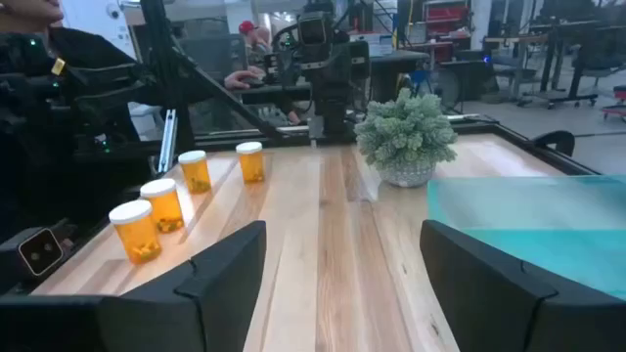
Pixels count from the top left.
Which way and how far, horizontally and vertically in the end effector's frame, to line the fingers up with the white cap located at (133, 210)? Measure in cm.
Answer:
Aligning the claw with the white cap located at (133, 210) in the end effector's frame takes 21.7 centimetres left and 10.8 centimetres down.
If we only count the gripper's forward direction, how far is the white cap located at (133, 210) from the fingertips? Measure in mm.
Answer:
232 millimetres.
